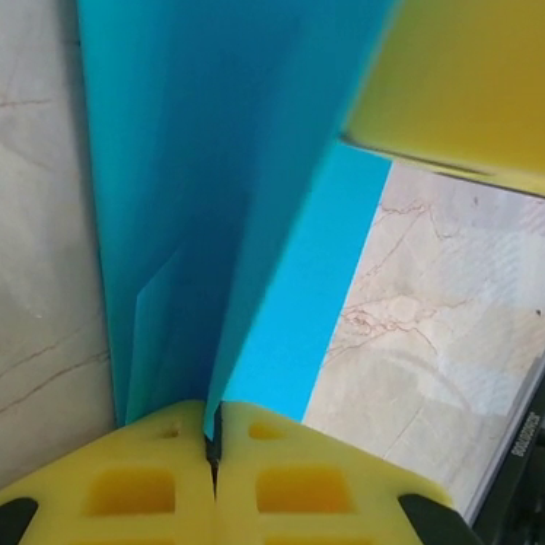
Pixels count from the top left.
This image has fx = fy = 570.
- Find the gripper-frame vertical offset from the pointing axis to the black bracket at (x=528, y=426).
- down: 7.6 in
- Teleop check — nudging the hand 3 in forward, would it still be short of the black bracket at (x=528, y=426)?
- yep
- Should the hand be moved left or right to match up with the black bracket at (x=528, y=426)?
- right
